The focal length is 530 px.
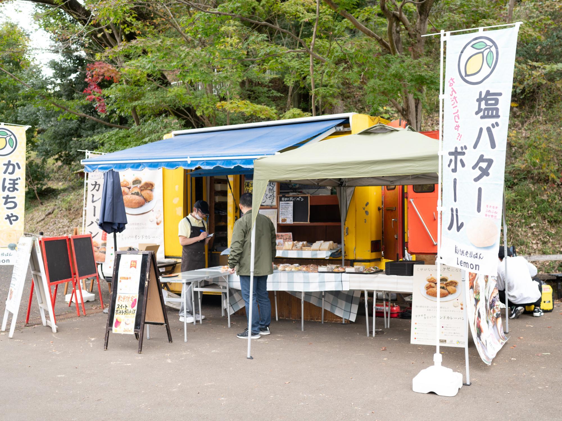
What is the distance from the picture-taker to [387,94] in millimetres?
10789

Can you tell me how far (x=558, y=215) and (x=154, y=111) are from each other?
36.8 ft

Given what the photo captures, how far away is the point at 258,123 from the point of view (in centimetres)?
890

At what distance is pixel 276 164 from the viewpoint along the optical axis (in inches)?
228

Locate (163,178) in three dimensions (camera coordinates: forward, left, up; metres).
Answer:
(9.27, 2.05, 0.57)

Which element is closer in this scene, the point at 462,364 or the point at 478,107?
the point at 478,107

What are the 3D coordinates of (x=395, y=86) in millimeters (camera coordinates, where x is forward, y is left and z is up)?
(10516, -2261, 2450)

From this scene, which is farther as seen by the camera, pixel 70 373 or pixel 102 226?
pixel 102 226

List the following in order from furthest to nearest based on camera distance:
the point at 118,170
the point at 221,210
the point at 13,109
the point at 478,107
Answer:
1. the point at 13,109
2. the point at 221,210
3. the point at 118,170
4. the point at 478,107

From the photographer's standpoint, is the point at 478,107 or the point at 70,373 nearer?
the point at 478,107

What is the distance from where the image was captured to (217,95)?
1434 centimetres

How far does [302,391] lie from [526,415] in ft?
5.88

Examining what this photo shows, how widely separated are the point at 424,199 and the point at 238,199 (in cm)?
319

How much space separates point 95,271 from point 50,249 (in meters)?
1.09

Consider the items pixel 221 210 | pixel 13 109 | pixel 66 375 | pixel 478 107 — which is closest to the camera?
pixel 478 107

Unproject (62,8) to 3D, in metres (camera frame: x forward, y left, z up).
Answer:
(15.68, 6.45, 5.97)

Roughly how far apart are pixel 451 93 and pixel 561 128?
12.4 meters

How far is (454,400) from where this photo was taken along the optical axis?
4402mm

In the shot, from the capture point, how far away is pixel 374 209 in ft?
26.5

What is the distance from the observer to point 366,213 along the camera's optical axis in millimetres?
7898

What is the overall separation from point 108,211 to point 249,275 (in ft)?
9.08

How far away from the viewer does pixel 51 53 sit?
17047 millimetres

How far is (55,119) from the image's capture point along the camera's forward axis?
20094 mm
